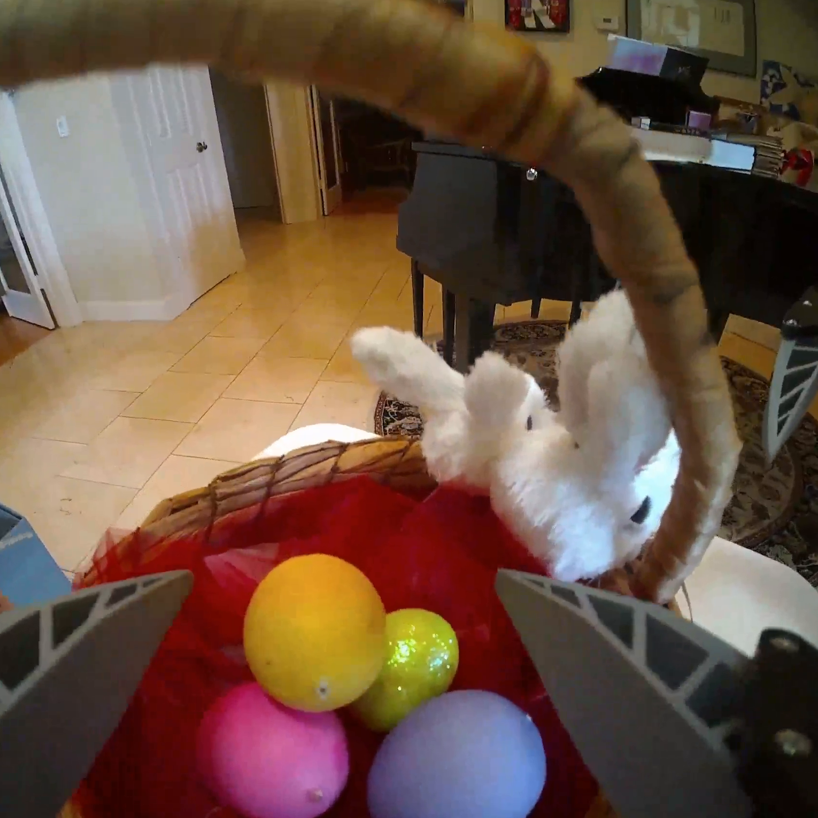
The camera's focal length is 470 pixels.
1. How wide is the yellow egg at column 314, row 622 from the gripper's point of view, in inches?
1.4 inches.
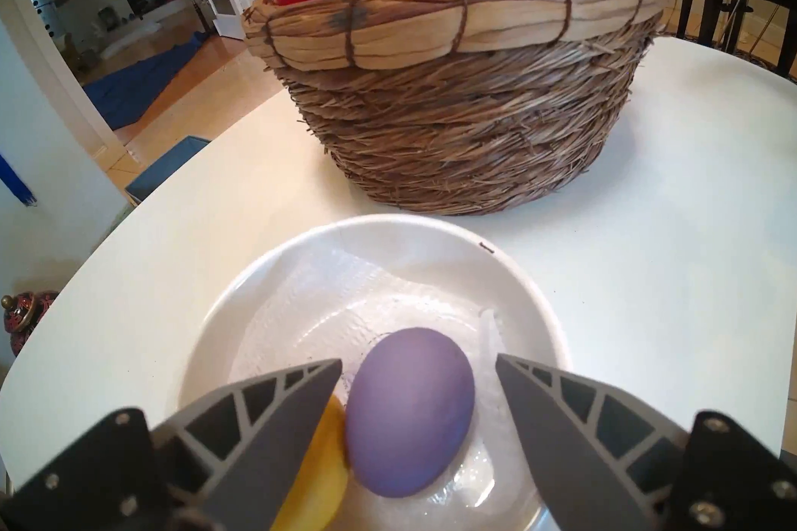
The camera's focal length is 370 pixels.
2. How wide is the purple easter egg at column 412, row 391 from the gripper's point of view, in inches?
1.5 inches.
